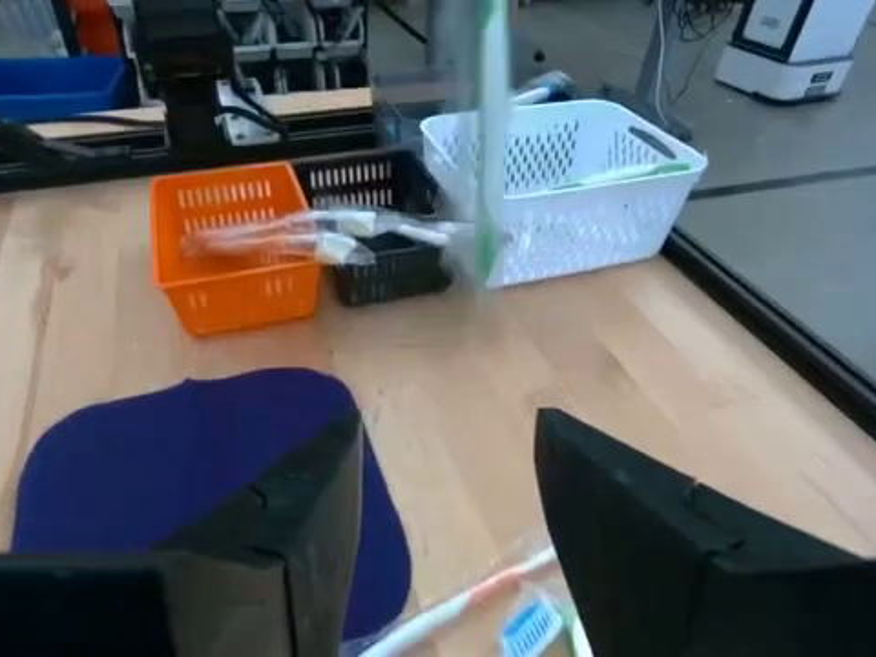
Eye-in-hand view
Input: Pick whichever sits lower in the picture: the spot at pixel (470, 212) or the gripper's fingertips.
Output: The gripper's fingertips.
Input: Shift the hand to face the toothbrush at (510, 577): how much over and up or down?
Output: 4.8 cm to the right, then 15.7 cm down.
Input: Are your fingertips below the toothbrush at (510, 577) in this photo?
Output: No.
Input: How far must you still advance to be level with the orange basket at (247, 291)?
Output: Approx. 27.7 cm.
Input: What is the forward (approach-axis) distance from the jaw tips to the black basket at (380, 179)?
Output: Approx. 44.5 cm.
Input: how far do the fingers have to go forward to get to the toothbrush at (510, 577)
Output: Approx. 13.0 cm.
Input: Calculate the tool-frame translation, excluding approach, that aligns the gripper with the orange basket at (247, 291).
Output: 10.5 cm to the left, then 5.6 cm down.
